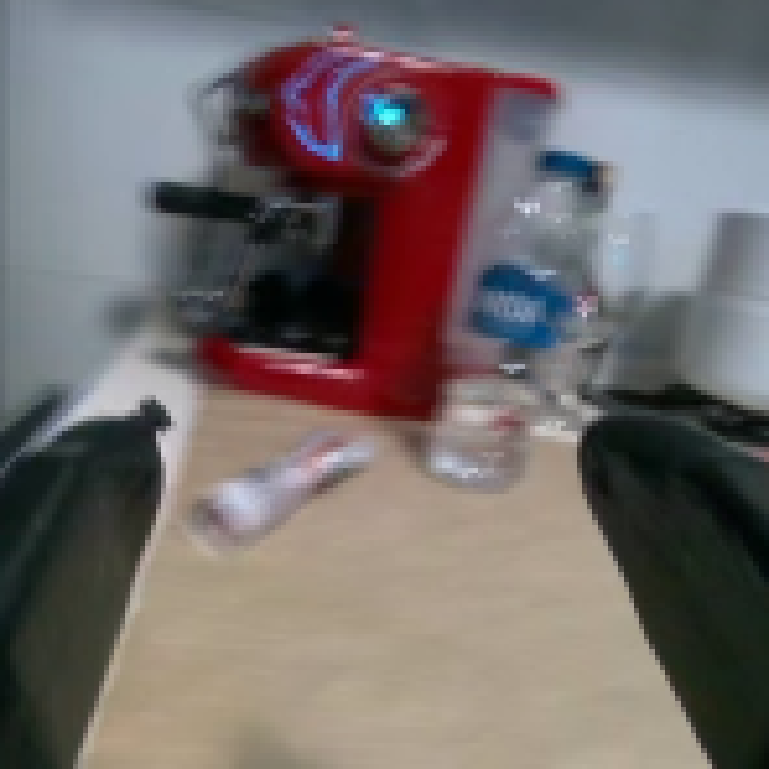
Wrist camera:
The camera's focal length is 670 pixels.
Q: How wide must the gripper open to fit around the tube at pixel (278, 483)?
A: Around 1.2 inches.
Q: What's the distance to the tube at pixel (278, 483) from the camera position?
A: Around 13.6 inches.
